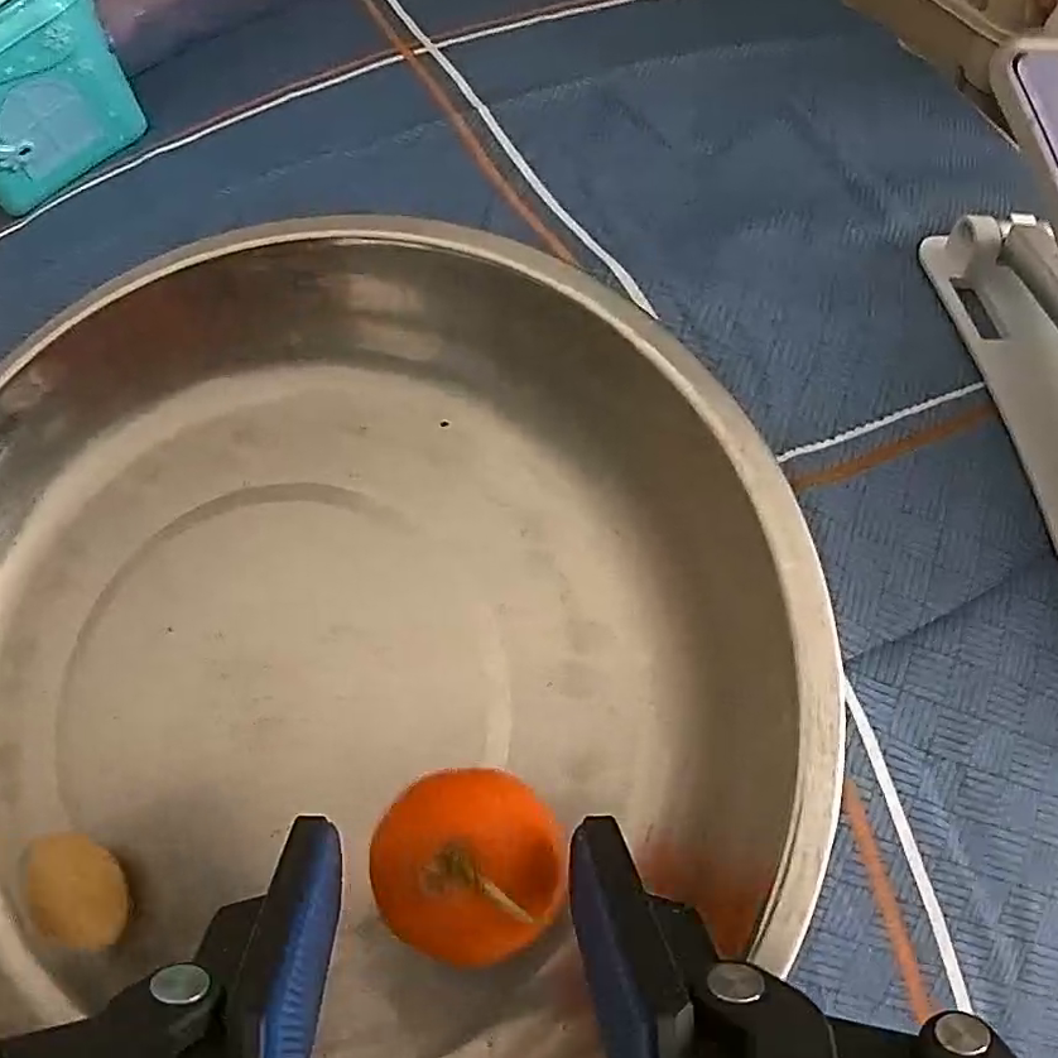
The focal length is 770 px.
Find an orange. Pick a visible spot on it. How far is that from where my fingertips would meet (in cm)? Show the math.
Where the fingertips would meet: at (456, 852), depth ≈ 12.9 cm
Orange: at (469, 852), depth ≈ 12.6 cm
Ahead = object depth - fingertip depth = 12.6 - 12.9 = -0.3 cm
Right of the fingertips ≈ 0.2 cm
Down from the fingertips ≈ -0.1 cm
Straight-line distance = √(ahead² + right² + down²) = √((-0.3)² + 0.2² + (-0.1)²) = 0.4 cm
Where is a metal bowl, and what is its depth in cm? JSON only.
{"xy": [336, 510], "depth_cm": 18.1}
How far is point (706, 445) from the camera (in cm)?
13.8
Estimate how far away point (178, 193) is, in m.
0.22
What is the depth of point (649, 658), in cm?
15.4
